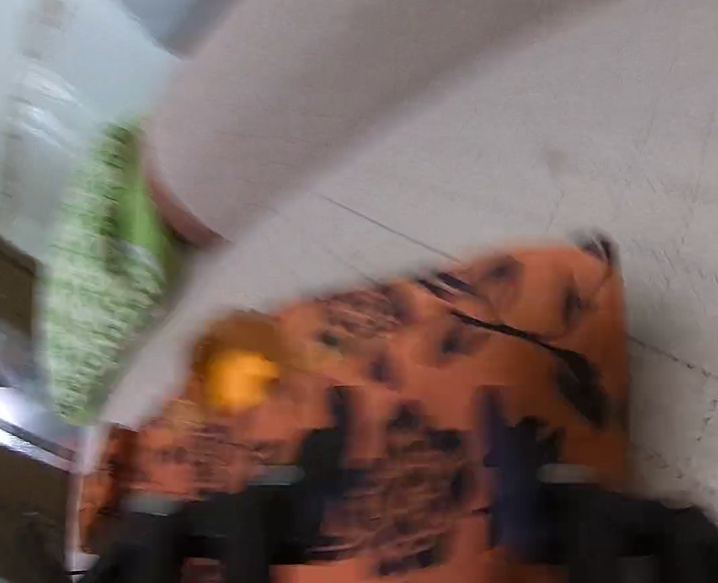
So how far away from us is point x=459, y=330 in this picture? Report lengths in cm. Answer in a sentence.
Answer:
Point x=459, y=330 sits 18.6 cm from the camera.
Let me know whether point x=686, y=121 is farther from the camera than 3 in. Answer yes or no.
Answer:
yes
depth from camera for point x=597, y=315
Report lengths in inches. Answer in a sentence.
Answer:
From the viewpoint of this photo, point x=597, y=315 is 5.6 in away.
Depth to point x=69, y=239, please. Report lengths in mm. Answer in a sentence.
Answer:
The distance between the lens and point x=69, y=239 is 479 mm.
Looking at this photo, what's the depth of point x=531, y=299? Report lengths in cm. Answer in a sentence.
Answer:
From the lens, point x=531, y=299 is about 16.8 cm away.
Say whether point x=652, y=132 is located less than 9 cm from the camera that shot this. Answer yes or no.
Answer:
no
